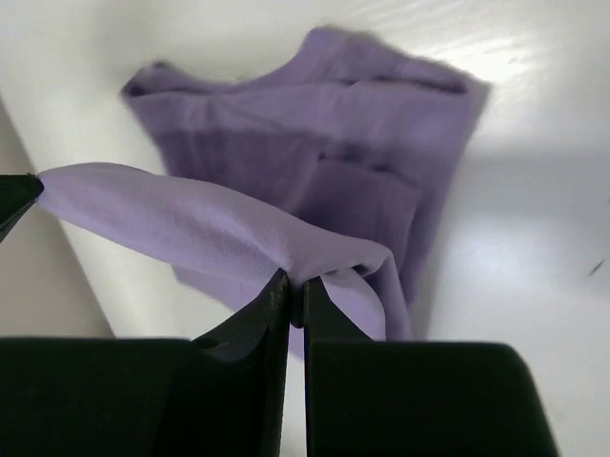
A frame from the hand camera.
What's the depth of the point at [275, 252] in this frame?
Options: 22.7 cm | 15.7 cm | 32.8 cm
15.7 cm
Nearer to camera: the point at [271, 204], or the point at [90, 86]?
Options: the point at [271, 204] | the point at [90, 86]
the point at [271, 204]
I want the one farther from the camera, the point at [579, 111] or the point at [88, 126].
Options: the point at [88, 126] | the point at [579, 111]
the point at [88, 126]
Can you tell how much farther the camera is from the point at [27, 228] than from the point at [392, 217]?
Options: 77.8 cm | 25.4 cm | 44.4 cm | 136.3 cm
44.4 cm
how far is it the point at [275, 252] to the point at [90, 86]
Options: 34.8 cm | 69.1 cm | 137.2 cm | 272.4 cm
34.8 cm
